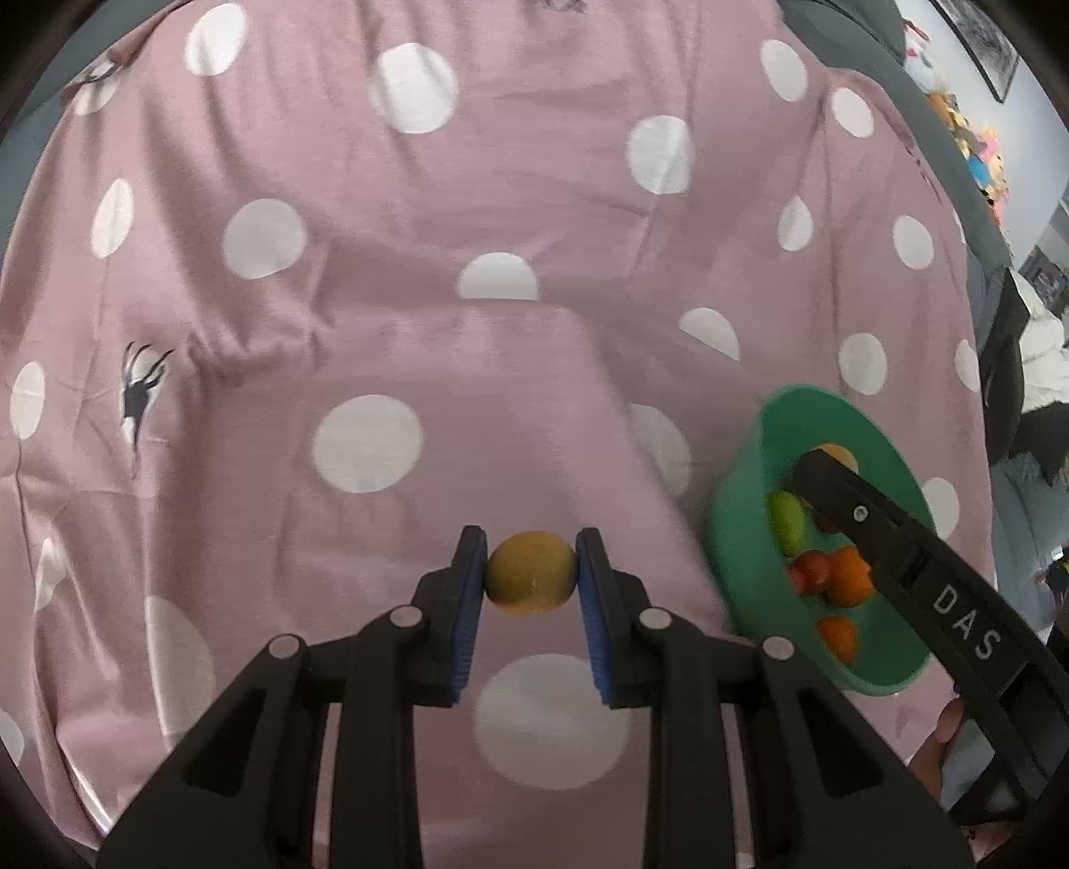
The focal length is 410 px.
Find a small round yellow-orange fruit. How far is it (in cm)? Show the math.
Pixel: (532, 575)
Edge pixels: (529, 531), (532, 613)
Size in the image = sqrt((532 - 529)^2 + (613 - 531)^2) = 82 px
Real size: about 2.3 cm
Depth = focal length * real size / size in the image = 410 * 2.3 / 82 = 11.5 cm
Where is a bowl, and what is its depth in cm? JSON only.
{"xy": [742, 535], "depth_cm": 17.0}
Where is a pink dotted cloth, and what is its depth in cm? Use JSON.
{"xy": [401, 301], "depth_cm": 26.6}
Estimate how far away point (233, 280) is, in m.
0.219
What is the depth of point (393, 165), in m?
0.239
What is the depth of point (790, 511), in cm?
22.6
